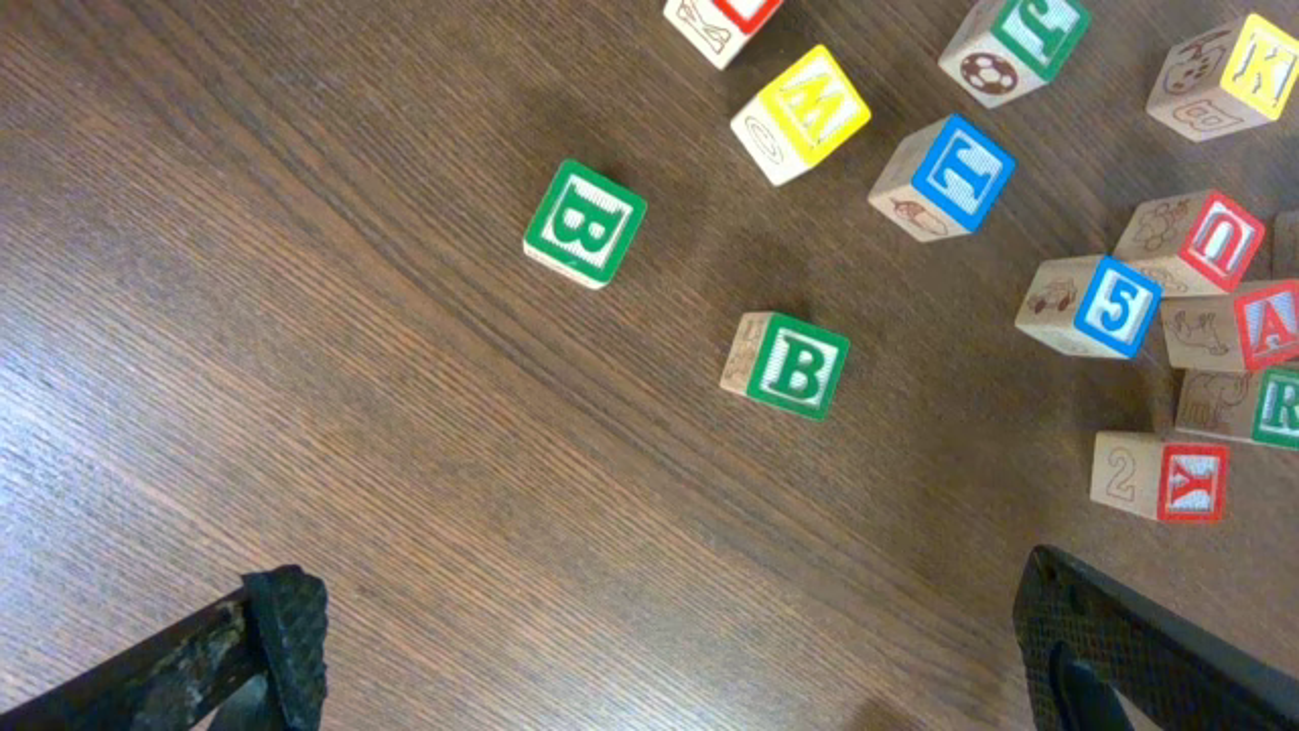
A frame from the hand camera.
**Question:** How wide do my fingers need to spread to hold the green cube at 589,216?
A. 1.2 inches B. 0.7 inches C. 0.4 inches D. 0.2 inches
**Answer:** A. 1.2 inches

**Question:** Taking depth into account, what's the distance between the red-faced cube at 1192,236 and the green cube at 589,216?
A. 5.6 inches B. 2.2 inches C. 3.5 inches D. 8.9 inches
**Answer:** D. 8.9 inches

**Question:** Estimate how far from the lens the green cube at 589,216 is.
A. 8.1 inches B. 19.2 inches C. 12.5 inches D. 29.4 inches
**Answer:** A. 8.1 inches

